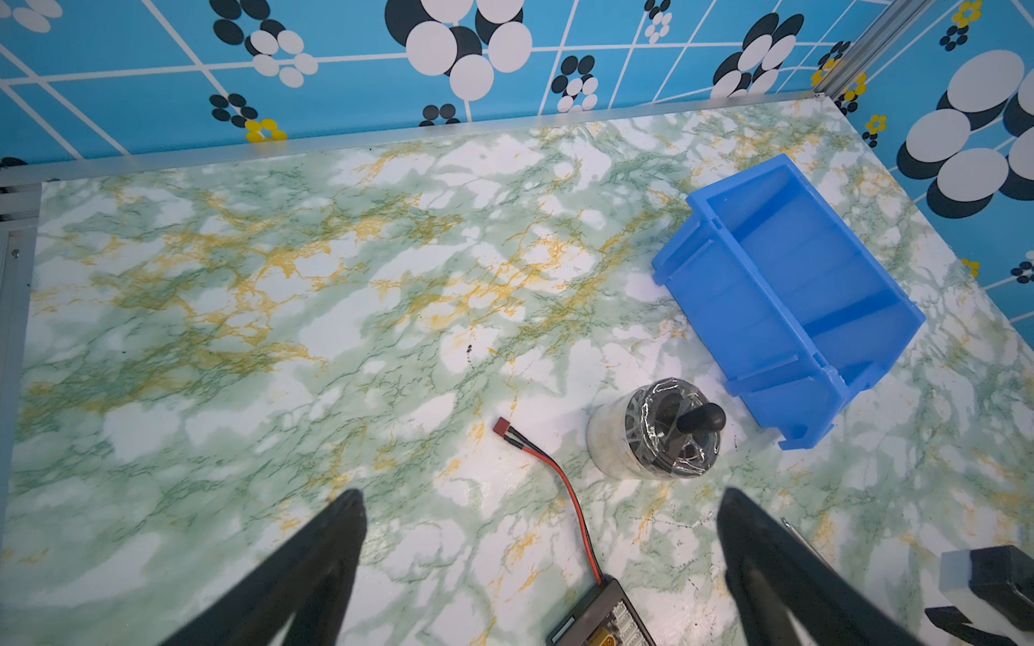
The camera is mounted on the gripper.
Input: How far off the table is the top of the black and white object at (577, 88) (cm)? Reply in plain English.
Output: It reaches 4.7 cm.
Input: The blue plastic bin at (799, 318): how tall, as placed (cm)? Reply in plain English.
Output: I'd say 11.1 cm.
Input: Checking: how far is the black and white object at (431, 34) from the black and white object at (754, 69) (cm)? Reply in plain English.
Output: Around 56.9 cm.
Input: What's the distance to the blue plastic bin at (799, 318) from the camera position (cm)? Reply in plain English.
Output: Close to 44.1 cm.
